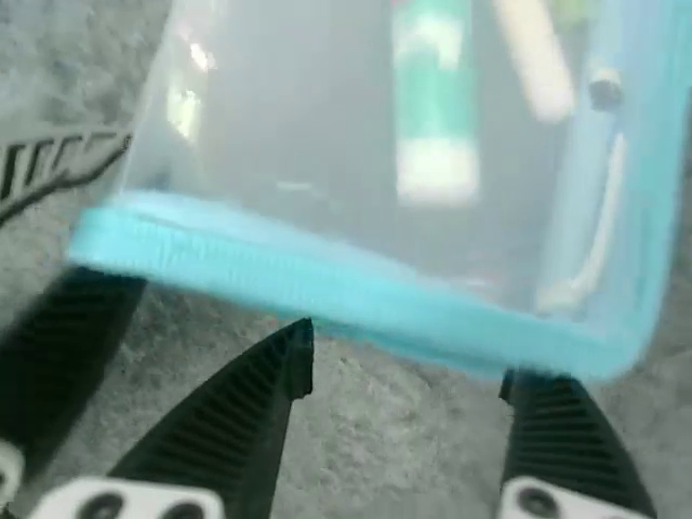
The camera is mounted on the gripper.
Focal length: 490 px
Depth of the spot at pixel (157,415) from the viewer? Approximately 9.2in.
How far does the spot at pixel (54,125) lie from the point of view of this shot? Approximately 7.7in.
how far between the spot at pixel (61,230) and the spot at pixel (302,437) Approximately 5.6in.
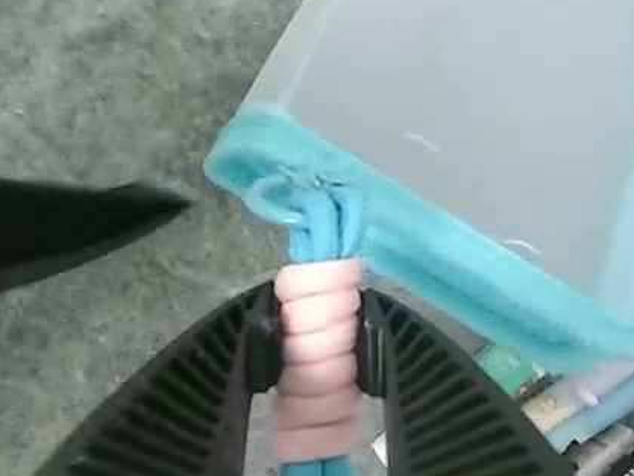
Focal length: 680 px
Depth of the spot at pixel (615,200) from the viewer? Approximately 10.1in.
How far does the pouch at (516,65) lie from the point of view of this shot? Approximately 10.1in.
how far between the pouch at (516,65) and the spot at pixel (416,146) Approximately 2.1in.
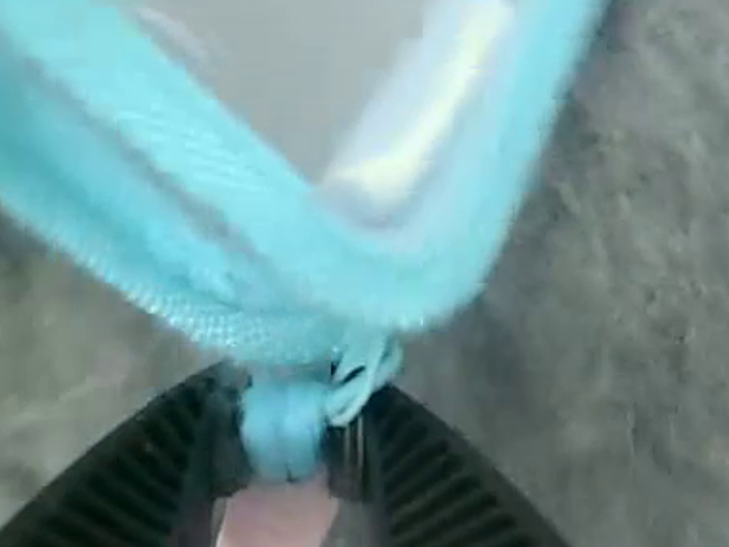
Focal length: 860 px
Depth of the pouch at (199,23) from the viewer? Approximately 8.2in.
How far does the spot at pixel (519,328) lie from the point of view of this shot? Approximately 8.6in.
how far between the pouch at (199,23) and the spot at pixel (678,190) Approximately 5.2in.
